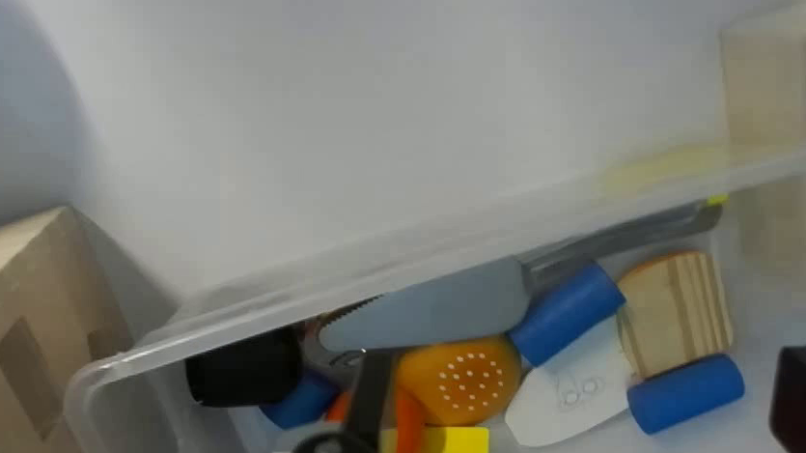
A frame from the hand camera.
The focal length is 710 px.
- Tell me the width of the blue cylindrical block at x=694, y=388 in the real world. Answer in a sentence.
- It's about 30 millimeters across.
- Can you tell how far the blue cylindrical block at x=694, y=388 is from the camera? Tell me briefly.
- Roughly 421 millimeters from the viewpoint.
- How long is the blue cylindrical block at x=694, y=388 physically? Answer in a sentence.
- I make the blue cylindrical block at x=694, y=388 about 67 millimeters.
